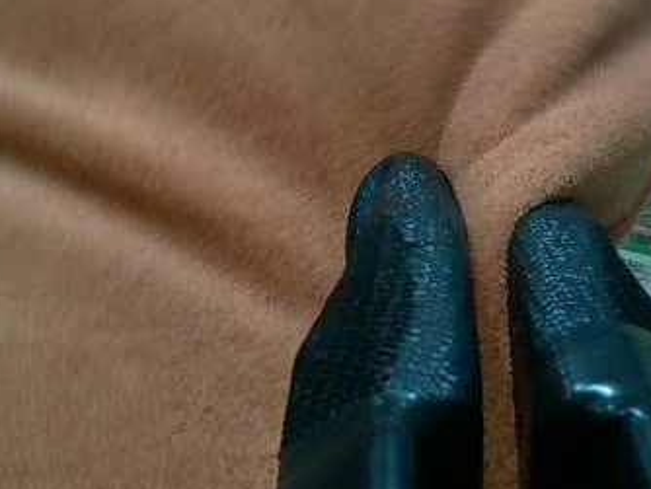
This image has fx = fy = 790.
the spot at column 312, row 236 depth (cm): 10.7
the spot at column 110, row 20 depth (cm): 12.3
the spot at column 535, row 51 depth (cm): 9.7
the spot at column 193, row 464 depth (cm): 9.3
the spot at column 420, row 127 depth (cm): 10.6
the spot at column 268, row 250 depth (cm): 10.7
